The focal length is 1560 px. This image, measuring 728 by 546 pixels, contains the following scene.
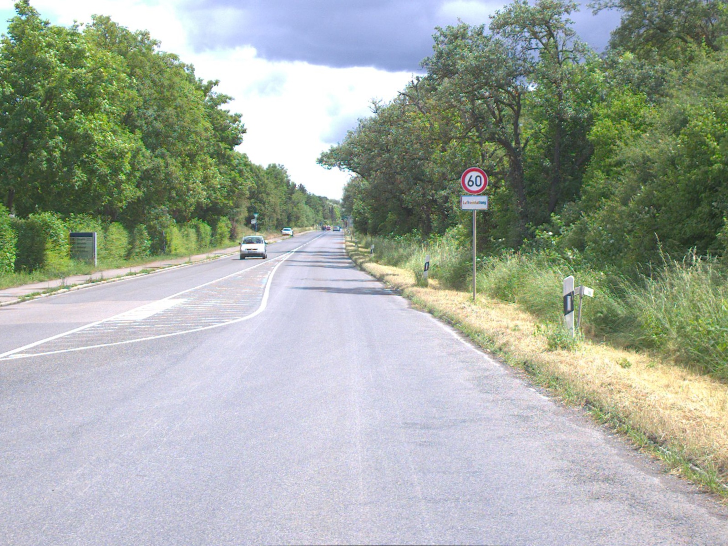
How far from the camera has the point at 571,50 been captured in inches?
1719

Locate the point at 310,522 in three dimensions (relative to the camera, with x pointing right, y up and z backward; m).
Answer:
(-0.29, -1.33, -8.41)

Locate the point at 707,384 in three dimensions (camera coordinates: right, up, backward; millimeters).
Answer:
(3485, -1127, -15804)

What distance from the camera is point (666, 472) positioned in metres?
10.5

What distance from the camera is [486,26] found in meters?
46.8

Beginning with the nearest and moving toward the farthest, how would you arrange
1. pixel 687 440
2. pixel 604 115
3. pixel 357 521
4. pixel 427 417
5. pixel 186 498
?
pixel 357 521 → pixel 186 498 → pixel 687 440 → pixel 427 417 → pixel 604 115

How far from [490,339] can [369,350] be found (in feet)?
8.37

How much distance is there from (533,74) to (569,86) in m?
3.28

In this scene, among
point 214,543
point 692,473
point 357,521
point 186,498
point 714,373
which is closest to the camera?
point 214,543

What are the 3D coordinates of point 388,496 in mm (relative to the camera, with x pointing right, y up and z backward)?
(148, -1333, -9372)

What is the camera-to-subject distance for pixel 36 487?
9488mm

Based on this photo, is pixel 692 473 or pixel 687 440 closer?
pixel 692 473

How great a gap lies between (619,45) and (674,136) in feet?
57.5

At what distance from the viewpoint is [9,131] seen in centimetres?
6335

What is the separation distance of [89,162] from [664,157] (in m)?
29.3

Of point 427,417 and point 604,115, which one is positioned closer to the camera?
point 427,417

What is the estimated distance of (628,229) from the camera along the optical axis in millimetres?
31957

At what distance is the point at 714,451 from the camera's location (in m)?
10.3

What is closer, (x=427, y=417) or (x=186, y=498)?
(x=186, y=498)

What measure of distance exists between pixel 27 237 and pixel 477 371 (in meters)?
40.5

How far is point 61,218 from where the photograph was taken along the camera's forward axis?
64.7 m

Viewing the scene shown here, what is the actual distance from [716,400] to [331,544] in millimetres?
6787

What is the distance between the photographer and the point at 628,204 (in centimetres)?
3187
